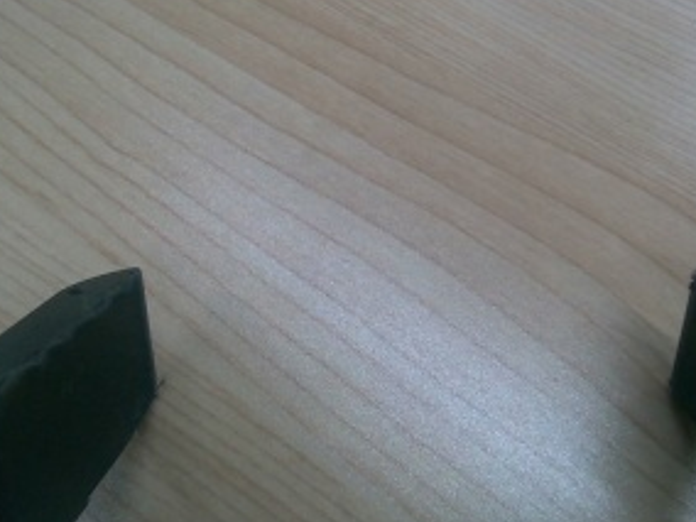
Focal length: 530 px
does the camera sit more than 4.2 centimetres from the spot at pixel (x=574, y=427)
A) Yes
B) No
A
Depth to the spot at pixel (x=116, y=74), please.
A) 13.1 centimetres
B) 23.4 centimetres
A
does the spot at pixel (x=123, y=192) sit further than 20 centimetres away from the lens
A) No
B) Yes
A
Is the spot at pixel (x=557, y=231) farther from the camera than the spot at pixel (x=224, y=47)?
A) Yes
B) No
B
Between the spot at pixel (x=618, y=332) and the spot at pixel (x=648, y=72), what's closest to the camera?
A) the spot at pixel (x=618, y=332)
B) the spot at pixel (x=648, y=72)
A
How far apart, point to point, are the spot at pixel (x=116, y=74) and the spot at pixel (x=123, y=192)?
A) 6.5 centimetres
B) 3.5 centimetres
B
